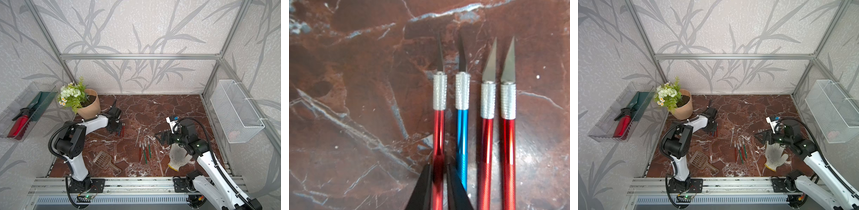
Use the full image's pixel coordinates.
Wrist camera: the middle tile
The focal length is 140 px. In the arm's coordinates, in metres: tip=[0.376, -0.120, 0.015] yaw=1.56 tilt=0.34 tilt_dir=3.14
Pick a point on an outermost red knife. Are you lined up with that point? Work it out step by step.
Outermost red knife: at (439, 131)
Spot straight below the gripper: (439, 171)
Gap right in the picture ≈ 0.001 m
Gap up in the picture ≈ 0.027 m
Picture right, in the arm's axes = (cos(yaw), sin(yaw)) = (cos(1.56), sin(1.56)) = (0.011, 1.000)
Picture up, in the arm's axes = (-sin(yaw), cos(yaw)) = (-1.000, 0.011)
Move = gap right · picture right + gap up · picture up = 0.001 · (0.011, 1.000) + 0.027 · (-1.000, 0.011) = (-0.027, 0.001) m
New position = tip + move = (0.376, -0.120) + (-0.027, 0.001) = (0.349, -0.119) m
Length of the move = √((-0.027)² + 0.001²) = 0.027 m
Lined up (within 0.02 m)? 0.027 ≥ 0.02, so no
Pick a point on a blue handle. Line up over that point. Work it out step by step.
Blue handle: at (462, 135)
Spot straight below the gripper: (439, 171)
Gap right in the picture ≈ 0.015 m
Gap up in the picture ≈ 0.024 m
Picture right, in the arm's axes = (cos(yaw), sin(yaw)) = (cos(1.56), sin(1.56)) = (0.011, 1.000)
Picture up, in the arm's axes = (-sin(yaw), cos(yaw)) = (-1.000, 0.011)
Move = gap right · picture right + gap up · picture up = 0.015 · (0.011, 1.000) + 0.024 · (-1.000, 0.011) = (-0.024, 0.015) m
New position = tip + move = (0.376, -0.120) + (-0.024, 0.015) = (0.352, -0.105) m
Length of the move = √((-0.024)² + 0.015²) = 0.028 m
Lined up to begin with (within 0.02 m)? 0.028 ≥ 0.02, so no
